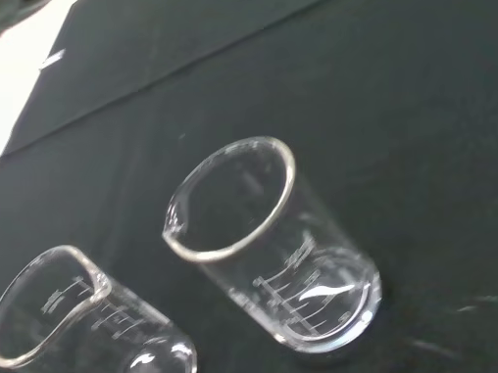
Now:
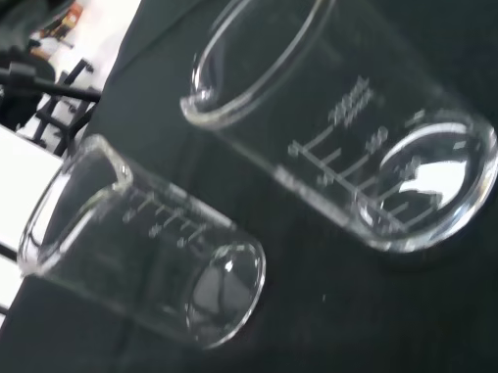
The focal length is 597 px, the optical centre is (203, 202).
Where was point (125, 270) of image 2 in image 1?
[84, 364]
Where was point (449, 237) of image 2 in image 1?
[348, 344]
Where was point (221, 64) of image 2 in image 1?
[186, 204]
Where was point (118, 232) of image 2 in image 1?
[86, 332]
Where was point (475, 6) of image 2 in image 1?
[355, 168]
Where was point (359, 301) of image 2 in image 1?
out of view
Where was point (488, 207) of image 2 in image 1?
[373, 323]
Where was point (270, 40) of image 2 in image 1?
[228, 191]
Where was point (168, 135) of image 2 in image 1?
[79, 227]
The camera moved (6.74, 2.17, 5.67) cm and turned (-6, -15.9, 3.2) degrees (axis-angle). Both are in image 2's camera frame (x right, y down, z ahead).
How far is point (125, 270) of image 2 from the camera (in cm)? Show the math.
Same point in image 1: (84, 364)
Lens distortion: small
With the camera's turn undone = (84, 364) rotated by (6, 15.9, -3.2) degrees = (259, 298)
Disparity in x = 259 − 125 = 134 px
Pixels from centre = 259 − 203 = 56 px
Depth = (focal length × move right − pixels from centre × move ahead) ÷ disparity = (597 × 6.74 − 56 × 5.67) ÷ 134 = (4023.78 − 317.52) ÷ 134 = 3706.26 ÷ 134 = 27.7 cm
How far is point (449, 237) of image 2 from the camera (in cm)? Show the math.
Same point in image 1: (348, 344)
Lens distortion: small
With the camera's turn undone = (348, 344) rotated by (6, 15.9, -3.2) degrees = (544, 278)
Disparity in x = 544 − 449 = 95 px
Pixels from centre = 544 − 203 = 341 px
Depth = (focal length × move right − pixels from centre × move ahead) ÷ disparity = (597 × 6.74 − 341 × 5.67) ÷ 95 = (4023.78 − 1933.47) ÷ 95 = 2090.31 ÷ 95 = 22.0 cm
